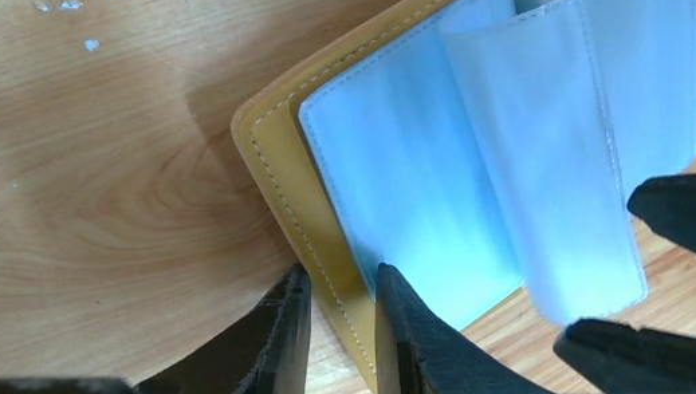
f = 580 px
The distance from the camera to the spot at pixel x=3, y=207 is 11.2 cm.
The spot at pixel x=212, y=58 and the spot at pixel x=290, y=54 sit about 1.7 cm from each other.
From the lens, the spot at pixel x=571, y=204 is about 15.4 cm away.
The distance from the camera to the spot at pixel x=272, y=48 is 12.4 cm.
